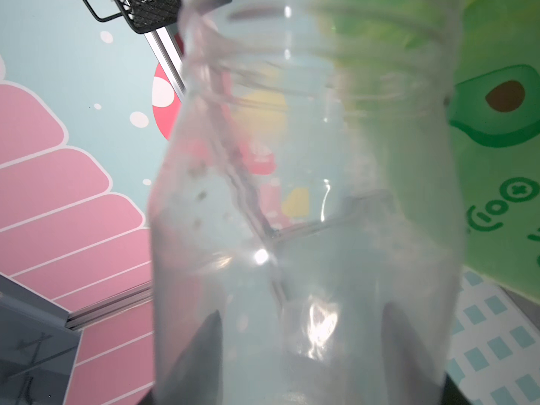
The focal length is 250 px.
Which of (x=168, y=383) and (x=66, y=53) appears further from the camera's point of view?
(x=66, y=53)

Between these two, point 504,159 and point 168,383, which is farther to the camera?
point 504,159

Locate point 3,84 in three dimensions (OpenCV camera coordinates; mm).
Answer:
(-365, -155, 389)

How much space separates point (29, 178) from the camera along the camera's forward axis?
0.481 meters

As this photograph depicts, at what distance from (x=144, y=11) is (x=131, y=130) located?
0.934 ft

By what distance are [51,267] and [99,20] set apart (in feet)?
1.733

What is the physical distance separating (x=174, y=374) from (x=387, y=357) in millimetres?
71

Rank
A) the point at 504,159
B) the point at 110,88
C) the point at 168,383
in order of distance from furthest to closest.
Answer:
the point at 110,88 → the point at 504,159 → the point at 168,383

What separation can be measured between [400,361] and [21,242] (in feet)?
2.331

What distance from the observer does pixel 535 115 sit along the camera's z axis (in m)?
0.110

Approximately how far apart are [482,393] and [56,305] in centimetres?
94.3

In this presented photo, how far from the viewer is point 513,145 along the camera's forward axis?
0.373ft

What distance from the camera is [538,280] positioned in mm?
82

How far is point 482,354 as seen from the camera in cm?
43.6

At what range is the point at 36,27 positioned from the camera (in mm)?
354

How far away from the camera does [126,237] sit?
0.611 meters

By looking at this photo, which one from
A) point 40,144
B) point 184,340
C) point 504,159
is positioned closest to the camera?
point 504,159

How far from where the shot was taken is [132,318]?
0.708m

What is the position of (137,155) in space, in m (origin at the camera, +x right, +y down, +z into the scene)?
(-0.240, -0.082, 0.493)

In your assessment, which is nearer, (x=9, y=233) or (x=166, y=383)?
(x=166, y=383)

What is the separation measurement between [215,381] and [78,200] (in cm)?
55.3

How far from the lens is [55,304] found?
70.0 cm

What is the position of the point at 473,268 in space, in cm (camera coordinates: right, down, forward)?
(9.2, 2.8, 10.5)
